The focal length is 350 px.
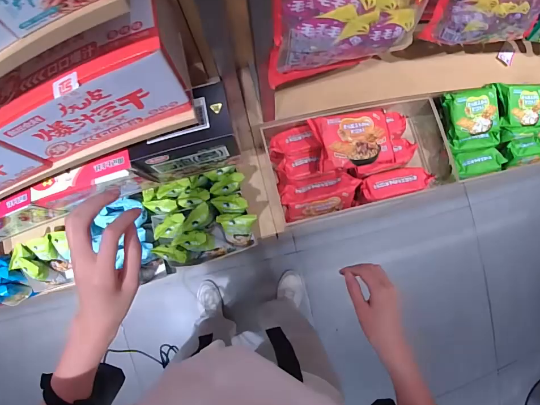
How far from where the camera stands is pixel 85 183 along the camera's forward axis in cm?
47.7

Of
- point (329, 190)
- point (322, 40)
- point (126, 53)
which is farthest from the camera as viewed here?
point (329, 190)

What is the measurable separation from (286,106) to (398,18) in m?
0.339

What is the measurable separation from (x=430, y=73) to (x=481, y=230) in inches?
41.70

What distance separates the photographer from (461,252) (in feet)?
4.634

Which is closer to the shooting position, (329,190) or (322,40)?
(322,40)

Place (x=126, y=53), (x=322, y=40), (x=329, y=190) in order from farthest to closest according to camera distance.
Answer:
1. (x=329, y=190)
2. (x=322, y=40)
3. (x=126, y=53)

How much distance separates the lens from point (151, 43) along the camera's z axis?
10.35 inches

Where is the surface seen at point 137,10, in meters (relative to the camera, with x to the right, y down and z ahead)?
(-0.121, -0.179, 0.269)

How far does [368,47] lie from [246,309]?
1.138 m

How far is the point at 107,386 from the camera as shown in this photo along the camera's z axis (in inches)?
13.31

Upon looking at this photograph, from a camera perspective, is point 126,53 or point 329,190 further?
point 329,190

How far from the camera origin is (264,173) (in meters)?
0.829

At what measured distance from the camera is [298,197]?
707 mm

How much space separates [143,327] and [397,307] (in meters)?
1.278

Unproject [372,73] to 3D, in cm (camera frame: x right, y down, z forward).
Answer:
(22.1, -28.6, 70.5)

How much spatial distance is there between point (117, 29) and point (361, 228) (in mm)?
1288

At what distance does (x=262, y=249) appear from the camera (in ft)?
4.684

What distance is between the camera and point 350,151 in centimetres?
66.3

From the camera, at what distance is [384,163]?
2.291 feet

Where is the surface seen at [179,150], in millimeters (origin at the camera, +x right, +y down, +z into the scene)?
(-128, -75, 482)

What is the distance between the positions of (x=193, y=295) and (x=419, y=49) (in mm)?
1209
